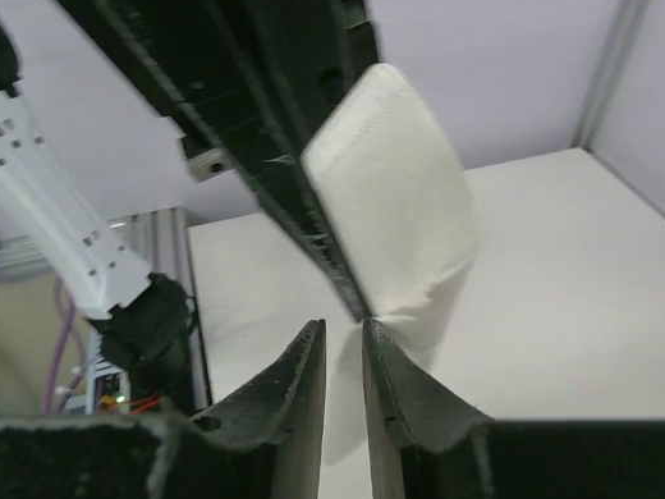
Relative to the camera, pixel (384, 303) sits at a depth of 15.2 centimetres.
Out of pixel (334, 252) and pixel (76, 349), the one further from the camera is pixel (76, 349).
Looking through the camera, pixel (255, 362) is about 58.7 centimetres away.
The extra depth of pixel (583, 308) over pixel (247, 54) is 49.9 centimetres.
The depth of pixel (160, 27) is 11.6 centimetres.
